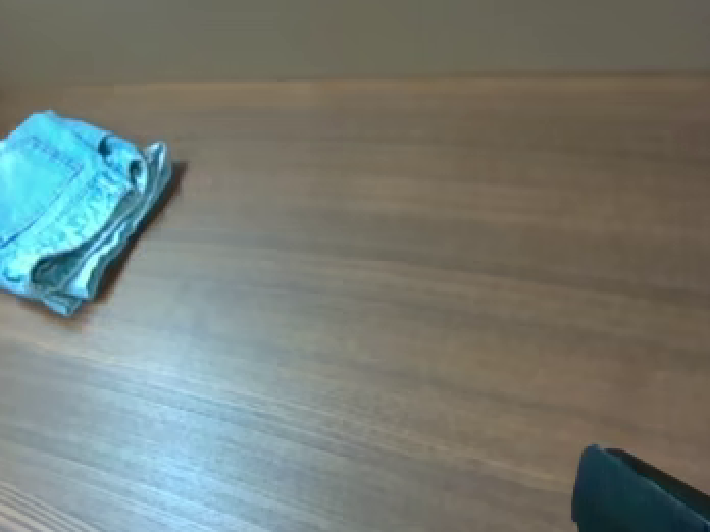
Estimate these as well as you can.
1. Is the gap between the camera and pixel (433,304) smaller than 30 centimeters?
No
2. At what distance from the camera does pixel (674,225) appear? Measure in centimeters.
Approximately 52.2 centimeters
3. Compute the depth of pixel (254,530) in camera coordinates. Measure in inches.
Approximately 18.3 inches
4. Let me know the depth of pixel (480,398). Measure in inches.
Approximately 19.0 inches
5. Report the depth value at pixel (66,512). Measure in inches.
Approximately 19.9 inches
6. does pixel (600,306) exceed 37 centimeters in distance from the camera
Yes
